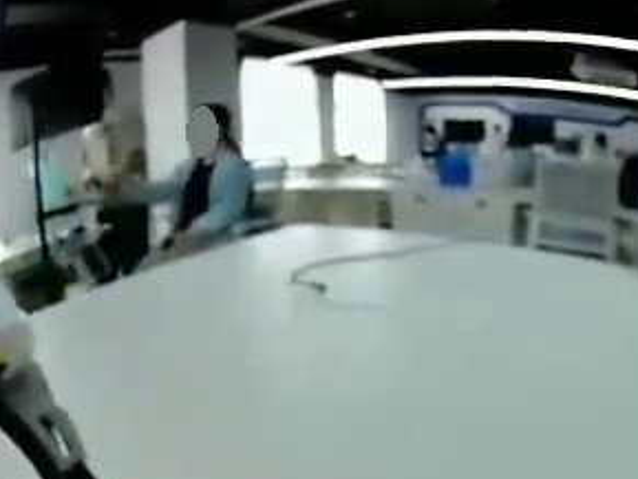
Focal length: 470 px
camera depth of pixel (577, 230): 2.18 m
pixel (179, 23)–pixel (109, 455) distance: 3.76 m
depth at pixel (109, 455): 0.33 m
